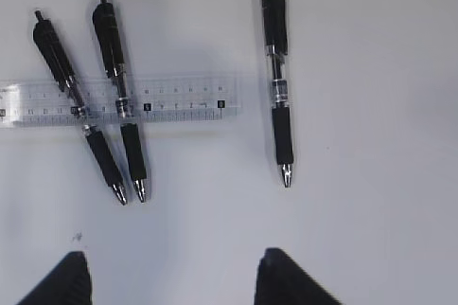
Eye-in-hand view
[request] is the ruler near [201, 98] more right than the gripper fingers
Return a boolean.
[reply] true
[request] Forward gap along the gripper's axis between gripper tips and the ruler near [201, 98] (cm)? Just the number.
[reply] 20.7
